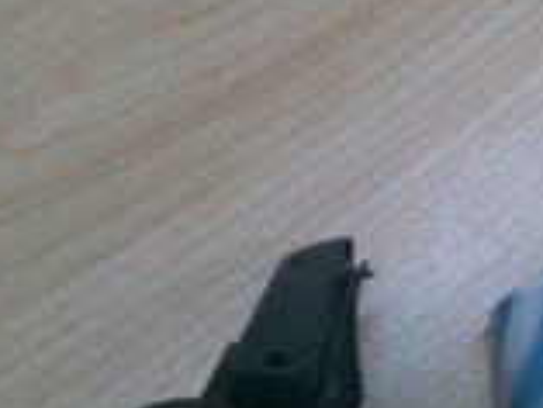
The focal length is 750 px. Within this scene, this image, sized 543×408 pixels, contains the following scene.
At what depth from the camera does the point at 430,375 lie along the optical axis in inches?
4.17

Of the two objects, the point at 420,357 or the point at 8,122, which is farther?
the point at 8,122

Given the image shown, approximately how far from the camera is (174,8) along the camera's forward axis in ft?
0.441

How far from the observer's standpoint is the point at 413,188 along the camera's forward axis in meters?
0.117

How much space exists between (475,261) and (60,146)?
6.8cm

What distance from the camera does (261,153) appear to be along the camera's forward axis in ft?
0.402

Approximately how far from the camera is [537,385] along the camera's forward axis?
3.72 inches

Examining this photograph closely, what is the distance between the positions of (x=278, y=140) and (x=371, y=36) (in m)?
0.025

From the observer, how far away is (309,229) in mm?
117

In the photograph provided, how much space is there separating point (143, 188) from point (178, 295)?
1.8cm

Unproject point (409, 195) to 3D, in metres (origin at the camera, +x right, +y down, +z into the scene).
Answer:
(0.022, -0.001, 0.117)

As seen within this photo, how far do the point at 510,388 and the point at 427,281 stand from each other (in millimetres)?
20

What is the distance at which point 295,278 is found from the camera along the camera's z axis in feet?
0.286

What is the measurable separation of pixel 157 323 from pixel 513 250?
0.054 metres

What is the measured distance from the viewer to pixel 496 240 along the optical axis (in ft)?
0.367

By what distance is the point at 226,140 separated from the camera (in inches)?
4.89

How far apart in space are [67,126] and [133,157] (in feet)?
0.040

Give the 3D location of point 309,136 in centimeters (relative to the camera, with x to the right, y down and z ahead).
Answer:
(0.7, -1.1, 12.3)

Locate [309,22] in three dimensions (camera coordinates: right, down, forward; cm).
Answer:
(0.7, -3.1, 13.1)

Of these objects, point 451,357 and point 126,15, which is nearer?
point 451,357

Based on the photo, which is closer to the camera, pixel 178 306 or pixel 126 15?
pixel 178 306
